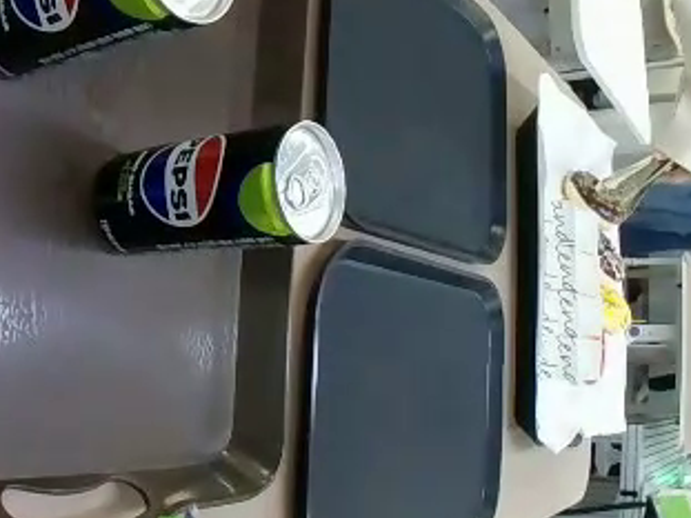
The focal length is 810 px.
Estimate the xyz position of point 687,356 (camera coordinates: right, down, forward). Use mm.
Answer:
(1171, 334, 2581)

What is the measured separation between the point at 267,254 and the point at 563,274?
1.646ft

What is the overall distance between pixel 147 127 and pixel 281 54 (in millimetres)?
118

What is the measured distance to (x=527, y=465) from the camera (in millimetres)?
898

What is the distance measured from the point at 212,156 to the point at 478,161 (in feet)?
1.633

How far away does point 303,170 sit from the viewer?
1.078ft

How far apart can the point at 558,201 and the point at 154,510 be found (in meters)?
0.636

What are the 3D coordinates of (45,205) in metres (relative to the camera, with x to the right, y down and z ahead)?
(-0.141, -0.025, 0.362)

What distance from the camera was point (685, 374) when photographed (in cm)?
257.0

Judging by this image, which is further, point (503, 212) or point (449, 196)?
point (503, 212)

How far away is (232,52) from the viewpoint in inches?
18.92

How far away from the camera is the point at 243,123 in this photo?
0.488 m

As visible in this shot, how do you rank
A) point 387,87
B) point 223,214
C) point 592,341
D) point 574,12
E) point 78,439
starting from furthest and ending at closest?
point 574,12, point 592,341, point 387,87, point 78,439, point 223,214

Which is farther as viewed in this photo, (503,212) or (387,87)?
(503,212)

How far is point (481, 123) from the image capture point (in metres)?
0.801

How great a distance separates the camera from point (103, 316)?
1.280ft

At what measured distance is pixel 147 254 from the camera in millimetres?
417

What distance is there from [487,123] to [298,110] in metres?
0.369

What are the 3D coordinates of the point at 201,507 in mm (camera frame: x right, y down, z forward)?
(-78, 134, 415)

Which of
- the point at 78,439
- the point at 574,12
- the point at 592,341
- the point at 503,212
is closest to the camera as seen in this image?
the point at 78,439

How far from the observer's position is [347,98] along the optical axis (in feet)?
1.946

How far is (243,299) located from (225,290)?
0.014 metres

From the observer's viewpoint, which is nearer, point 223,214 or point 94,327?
point 223,214
